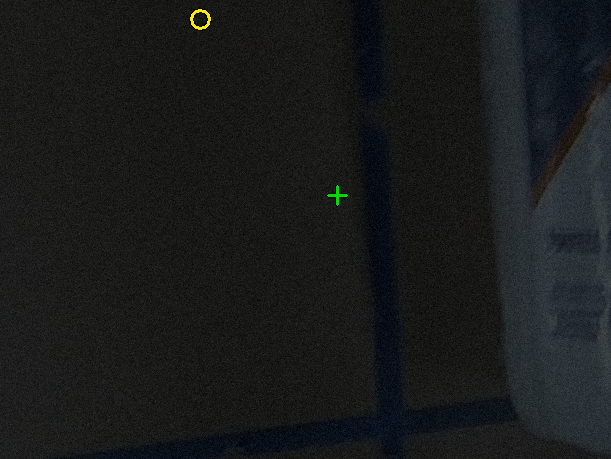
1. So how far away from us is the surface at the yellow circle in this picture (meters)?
0.370 m
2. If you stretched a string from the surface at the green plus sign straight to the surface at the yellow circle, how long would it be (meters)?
0.078 m
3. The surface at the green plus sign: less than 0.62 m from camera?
Yes
